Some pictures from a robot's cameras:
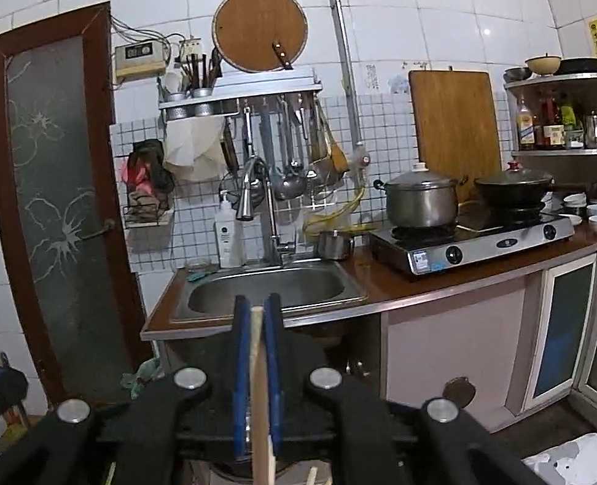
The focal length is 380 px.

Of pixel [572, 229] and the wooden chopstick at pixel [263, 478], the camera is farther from pixel [572, 229].
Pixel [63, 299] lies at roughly 141.9 centimetres from the camera.
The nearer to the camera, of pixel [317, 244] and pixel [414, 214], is pixel [414, 214].
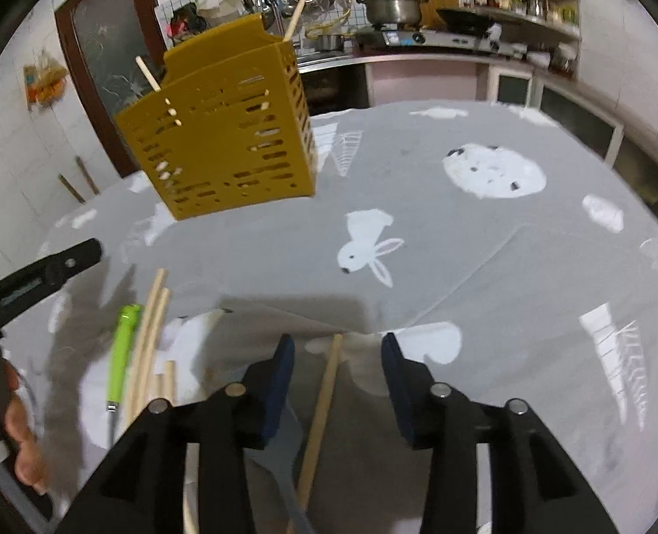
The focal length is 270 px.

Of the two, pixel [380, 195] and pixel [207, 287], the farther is pixel [380, 195].
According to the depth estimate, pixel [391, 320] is 13.9 centimetres from the camera.
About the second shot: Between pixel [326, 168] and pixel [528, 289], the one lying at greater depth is pixel [326, 168].
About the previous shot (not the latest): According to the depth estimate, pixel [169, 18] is 123.0 centimetres from the camera.
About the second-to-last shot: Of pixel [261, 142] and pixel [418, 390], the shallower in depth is pixel [418, 390].
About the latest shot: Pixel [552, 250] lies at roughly 14.2 centimetres from the camera.
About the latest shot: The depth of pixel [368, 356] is 12.9 centimetres.
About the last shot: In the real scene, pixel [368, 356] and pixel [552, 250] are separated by 15.1 centimetres, point to point.
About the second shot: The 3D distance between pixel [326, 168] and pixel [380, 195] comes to 6.8 centimetres.
